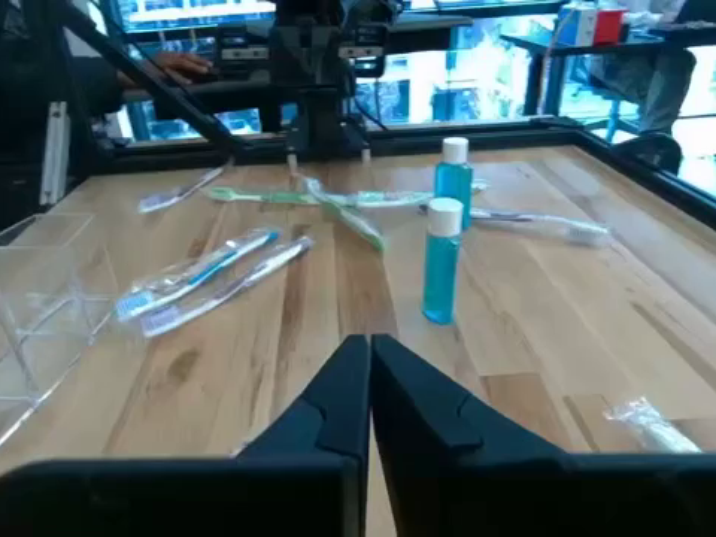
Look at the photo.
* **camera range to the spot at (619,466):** 36 mm
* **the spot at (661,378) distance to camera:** 304 mm
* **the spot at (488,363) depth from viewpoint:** 321 mm
